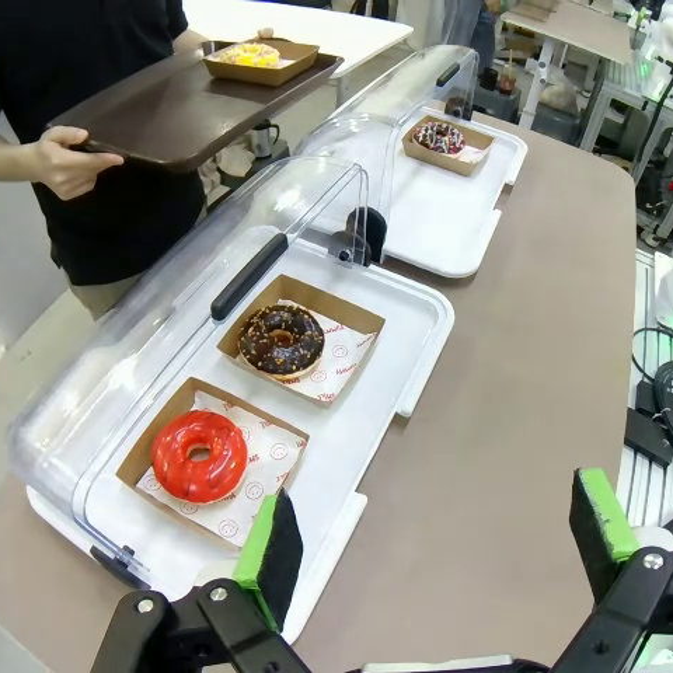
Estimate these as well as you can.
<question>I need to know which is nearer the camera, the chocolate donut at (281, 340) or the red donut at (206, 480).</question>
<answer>The red donut.</answer>
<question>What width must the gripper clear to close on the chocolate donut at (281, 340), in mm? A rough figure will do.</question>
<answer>90 mm.</answer>
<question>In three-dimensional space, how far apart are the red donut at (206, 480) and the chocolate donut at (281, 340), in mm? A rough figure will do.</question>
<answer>175 mm.</answer>
